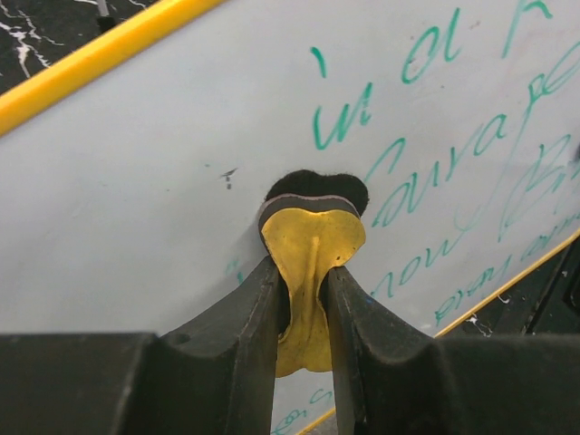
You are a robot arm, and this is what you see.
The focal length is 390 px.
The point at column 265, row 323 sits 10.4 centimetres from the camera.
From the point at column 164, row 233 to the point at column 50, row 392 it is 10.6 centimetres.
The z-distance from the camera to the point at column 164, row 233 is 13.5 centimetres.
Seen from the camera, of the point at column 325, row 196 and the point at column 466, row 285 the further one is the point at column 466, row 285.
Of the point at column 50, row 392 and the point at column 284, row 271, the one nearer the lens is the point at column 50, row 392.
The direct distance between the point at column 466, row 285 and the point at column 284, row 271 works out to 17.5 centimetres.
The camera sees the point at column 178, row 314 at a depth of 15.9 centimetres.
